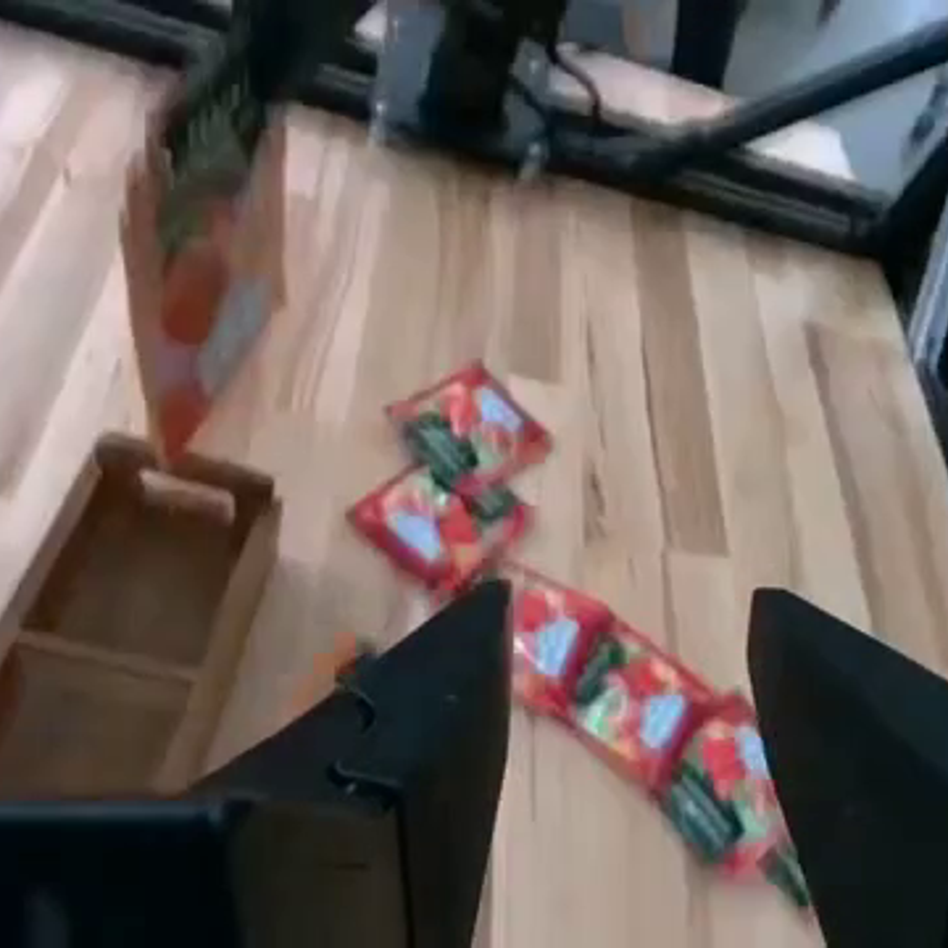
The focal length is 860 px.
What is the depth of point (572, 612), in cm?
43.0
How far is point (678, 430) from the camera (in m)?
0.533
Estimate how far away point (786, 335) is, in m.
0.620
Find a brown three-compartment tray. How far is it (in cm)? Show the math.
Pixel: (82, 720)
Endpoints: (8, 603), (229, 680)
Apparent size = sqrt((229 - 8)**2 + (680 - 603)**2) = 234 px
Real size ~ 8.1 cm
Depth = focal length * real size / apparent size = 860 * 8.1 / 234 = 29.8 cm
